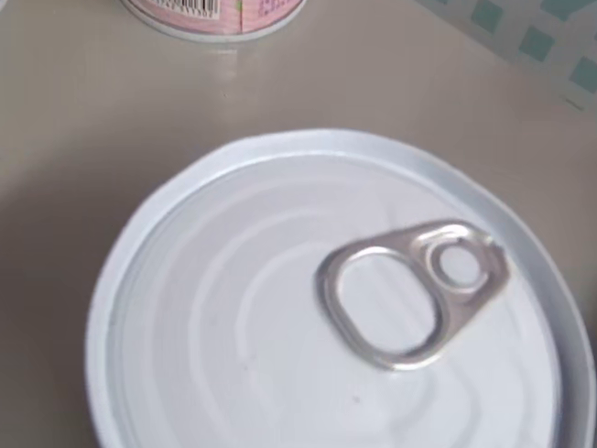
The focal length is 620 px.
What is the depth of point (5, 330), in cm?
15.2
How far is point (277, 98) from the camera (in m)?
0.202
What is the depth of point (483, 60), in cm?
22.1
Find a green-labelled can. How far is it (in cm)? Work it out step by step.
Pixel: (339, 380)
Edges: (98, 441), (578, 311)
Size in pixels = √((578 − 98)² + (441 − 311)²) = 497 px
Real size ≈ 7.5 cm
Depth = focal length × real size / size in pixels = 620 × 7.5 / 497 = 9.4 cm
